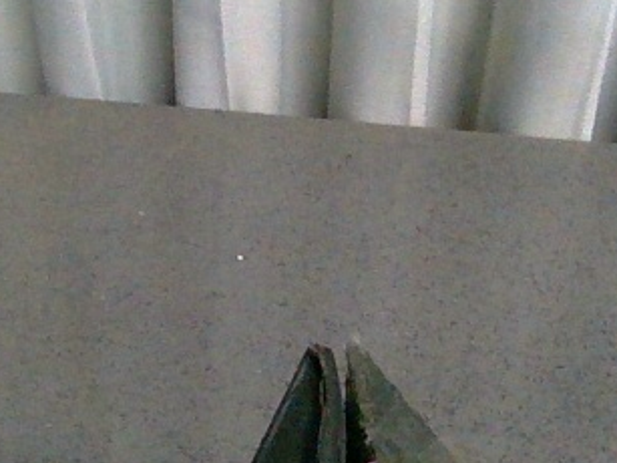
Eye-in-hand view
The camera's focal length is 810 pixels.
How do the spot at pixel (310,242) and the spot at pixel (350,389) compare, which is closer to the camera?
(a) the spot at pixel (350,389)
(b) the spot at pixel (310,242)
(a)
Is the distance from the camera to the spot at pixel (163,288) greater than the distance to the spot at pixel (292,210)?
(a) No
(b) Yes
(a)
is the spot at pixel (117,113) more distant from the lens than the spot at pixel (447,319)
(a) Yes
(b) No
(a)
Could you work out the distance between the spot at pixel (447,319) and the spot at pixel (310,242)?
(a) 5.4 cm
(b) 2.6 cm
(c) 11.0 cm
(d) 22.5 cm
(c)
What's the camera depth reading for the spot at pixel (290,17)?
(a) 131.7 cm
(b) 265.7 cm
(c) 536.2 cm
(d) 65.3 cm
(d)
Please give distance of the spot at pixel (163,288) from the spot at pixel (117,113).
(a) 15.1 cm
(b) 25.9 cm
(b)
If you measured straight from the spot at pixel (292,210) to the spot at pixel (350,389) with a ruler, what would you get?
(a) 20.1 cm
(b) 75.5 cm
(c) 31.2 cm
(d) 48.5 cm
(d)
